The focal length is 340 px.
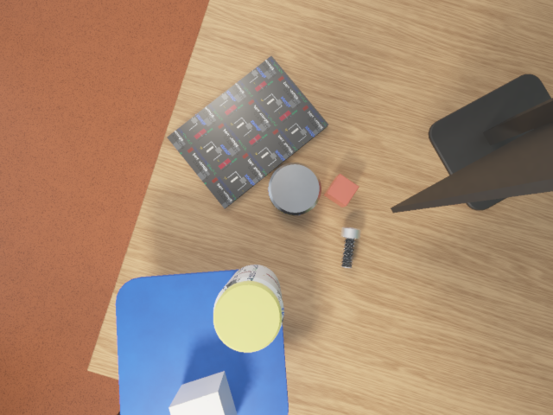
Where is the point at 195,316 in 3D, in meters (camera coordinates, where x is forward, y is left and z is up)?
(0.445, 0.105, -0.140)

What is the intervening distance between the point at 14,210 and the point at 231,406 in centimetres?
150.9

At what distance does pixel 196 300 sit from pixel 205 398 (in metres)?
0.114

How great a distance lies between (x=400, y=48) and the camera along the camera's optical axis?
1.970 ft

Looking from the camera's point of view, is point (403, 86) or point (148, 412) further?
point (403, 86)

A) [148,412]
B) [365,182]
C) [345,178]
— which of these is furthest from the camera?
[365,182]

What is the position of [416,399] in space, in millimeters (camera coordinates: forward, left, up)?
(562, -229, -314)

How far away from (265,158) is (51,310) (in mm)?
1369

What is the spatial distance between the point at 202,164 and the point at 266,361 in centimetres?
31.8

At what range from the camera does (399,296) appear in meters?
0.573

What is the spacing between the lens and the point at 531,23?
60.7 cm

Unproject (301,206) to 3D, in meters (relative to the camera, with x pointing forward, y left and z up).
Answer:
(0.544, -0.039, 0.002)

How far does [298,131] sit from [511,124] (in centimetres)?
32.2

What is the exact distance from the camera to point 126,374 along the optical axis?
43.9 cm

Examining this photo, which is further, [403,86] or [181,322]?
[403,86]

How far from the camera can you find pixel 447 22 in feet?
1.985

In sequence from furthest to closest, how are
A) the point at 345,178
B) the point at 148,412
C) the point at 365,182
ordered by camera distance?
the point at 365,182
the point at 345,178
the point at 148,412

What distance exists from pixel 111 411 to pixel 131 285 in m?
1.320

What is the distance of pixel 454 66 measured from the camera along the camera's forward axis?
0.600 metres

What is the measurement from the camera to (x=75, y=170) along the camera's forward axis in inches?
58.36

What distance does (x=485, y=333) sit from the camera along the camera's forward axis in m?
0.571

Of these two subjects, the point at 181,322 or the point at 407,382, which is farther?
the point at 407,382

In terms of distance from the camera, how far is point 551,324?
57.4 centimetres
